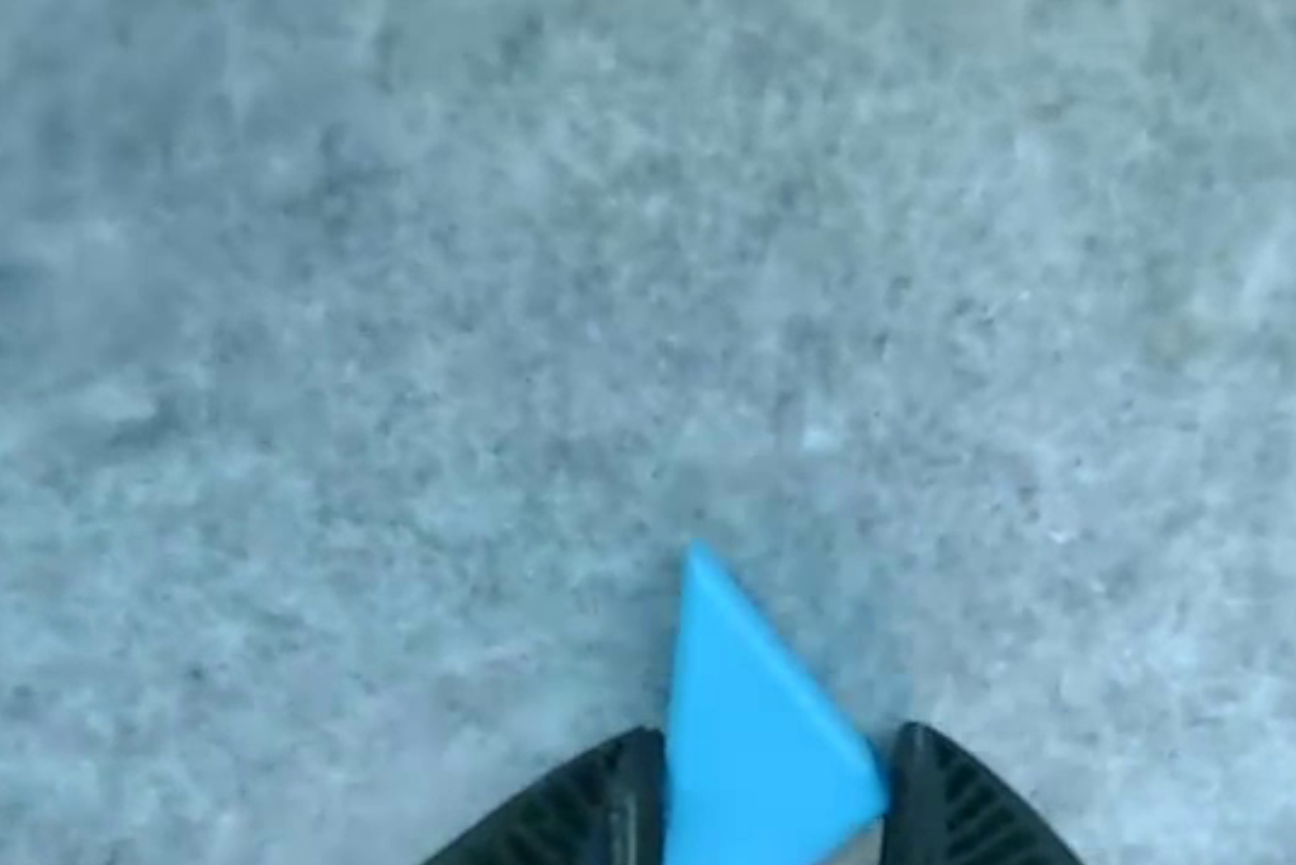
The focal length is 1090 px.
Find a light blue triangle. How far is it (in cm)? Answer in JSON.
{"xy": [740, 771], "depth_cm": 11.1}
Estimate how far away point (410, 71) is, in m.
0.109
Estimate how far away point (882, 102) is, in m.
0.108
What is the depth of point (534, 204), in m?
0.112
